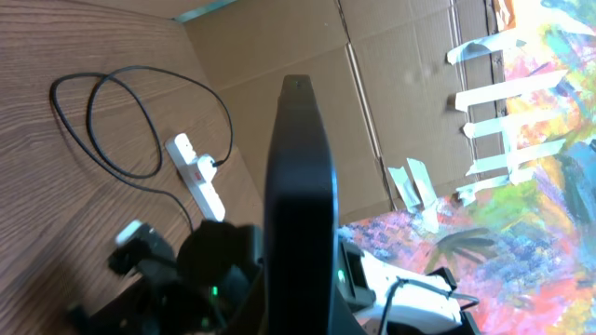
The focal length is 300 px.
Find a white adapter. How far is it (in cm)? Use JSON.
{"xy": [197, 170], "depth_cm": 58.8}
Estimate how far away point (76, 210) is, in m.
0.355
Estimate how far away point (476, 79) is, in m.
0.921
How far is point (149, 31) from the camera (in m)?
0.662
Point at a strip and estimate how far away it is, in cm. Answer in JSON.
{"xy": [509, 88], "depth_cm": 93.3}
